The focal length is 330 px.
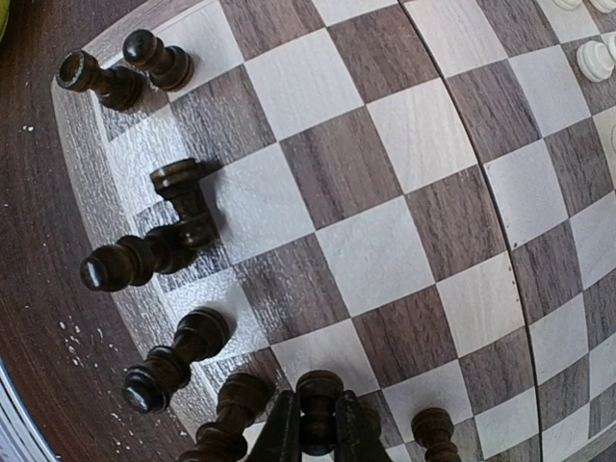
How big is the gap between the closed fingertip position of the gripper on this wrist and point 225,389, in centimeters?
3.4

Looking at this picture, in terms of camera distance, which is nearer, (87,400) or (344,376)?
(344,376)

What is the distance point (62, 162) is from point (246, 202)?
117 mm

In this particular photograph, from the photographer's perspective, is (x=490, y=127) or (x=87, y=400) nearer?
(x=490, y=127)

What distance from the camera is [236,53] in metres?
0.10

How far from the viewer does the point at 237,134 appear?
101mm

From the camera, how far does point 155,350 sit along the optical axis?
0.08m

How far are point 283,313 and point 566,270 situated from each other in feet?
0.34

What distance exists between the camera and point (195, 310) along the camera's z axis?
0.348ft

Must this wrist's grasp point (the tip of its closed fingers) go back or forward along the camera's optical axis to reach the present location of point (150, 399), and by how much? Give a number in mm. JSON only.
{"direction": "back", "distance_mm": 29}

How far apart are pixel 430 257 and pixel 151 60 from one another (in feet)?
0.35

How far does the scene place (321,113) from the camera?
98 mm

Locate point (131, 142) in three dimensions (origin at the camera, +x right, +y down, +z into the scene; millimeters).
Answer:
(-66, -31, 105)

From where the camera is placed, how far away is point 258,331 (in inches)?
4.22

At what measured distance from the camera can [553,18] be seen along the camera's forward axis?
0.09 meters

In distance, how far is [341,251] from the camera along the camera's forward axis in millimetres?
102

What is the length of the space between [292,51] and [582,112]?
11.0 centimetres

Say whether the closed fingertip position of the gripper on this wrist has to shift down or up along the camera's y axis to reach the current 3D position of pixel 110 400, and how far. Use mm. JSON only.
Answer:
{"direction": "down", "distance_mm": 45}

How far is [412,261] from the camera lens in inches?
3.95

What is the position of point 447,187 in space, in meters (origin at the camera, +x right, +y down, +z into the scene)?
(0.042, -0.013, 0.097)

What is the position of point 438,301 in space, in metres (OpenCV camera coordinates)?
(0.041, 0.024, 0.101)

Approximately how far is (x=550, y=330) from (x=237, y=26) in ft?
0.52

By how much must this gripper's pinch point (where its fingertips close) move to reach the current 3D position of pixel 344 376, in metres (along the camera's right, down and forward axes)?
(0.009, -0.003, 0.014)

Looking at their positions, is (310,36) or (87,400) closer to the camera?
(310,36)

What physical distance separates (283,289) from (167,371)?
0.150ft
